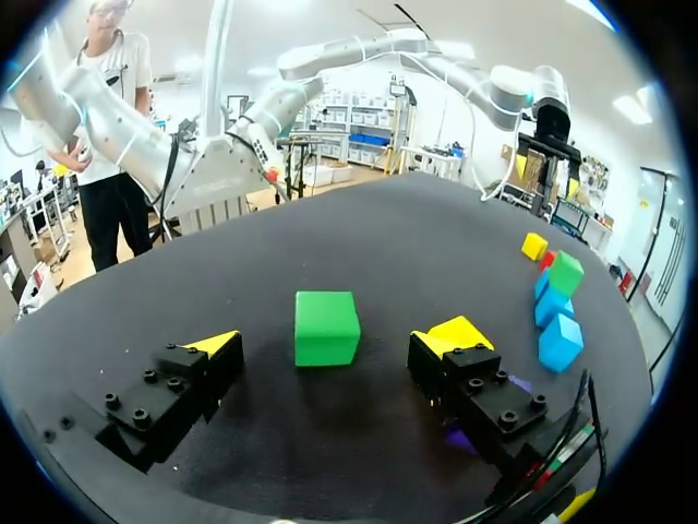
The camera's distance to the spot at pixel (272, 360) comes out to 0.11m.
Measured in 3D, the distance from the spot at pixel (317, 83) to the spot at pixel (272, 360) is 0.77m.
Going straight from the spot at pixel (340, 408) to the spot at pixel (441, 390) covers 0.05m.
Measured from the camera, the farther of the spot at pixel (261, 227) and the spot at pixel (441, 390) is the spot at pixel (261, 227).
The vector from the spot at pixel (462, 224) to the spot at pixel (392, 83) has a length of 4.73m.
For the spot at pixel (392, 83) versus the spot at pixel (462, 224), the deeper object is the spot at pixel (392, 83).
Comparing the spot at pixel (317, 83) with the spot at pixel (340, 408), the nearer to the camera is the spot at pixel (340, 408).
